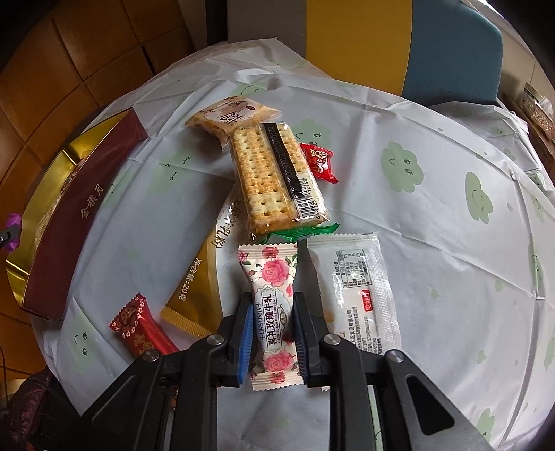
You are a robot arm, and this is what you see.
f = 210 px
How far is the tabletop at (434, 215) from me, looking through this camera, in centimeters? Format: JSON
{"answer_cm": 13.6}

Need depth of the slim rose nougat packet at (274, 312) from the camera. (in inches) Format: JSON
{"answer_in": 3.9}

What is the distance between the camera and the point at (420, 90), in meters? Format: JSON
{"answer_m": 0.454}

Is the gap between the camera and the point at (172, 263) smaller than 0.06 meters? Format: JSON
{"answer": false}

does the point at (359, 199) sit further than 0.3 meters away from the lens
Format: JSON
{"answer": false}

